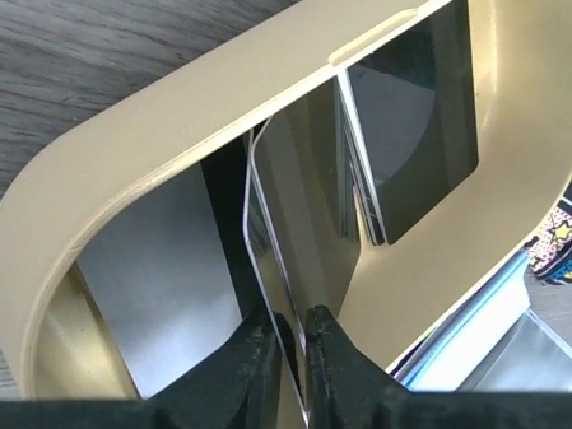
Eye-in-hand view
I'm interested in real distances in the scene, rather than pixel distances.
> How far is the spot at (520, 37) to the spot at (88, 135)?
14.9 cm
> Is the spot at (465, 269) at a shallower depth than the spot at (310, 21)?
no
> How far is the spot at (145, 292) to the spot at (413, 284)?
9.1 cm
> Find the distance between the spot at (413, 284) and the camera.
18.5 cm
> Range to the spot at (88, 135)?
11.4 cm
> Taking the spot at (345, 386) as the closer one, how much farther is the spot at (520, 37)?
10.6 cm
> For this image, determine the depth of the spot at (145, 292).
14.0 cm
